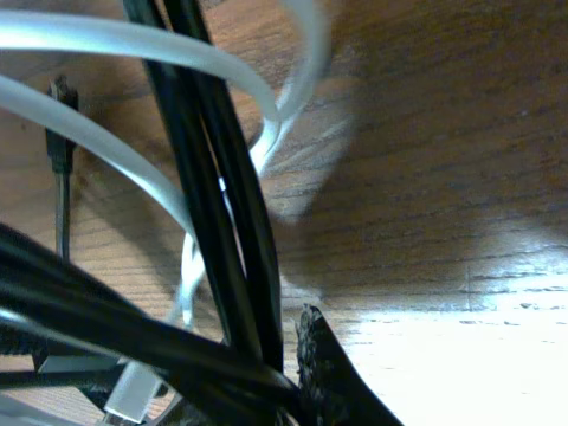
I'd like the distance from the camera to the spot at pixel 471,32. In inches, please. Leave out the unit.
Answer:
2.6
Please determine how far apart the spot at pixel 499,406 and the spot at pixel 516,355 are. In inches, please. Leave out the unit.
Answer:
0.6
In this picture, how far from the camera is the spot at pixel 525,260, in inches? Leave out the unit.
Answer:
3.0
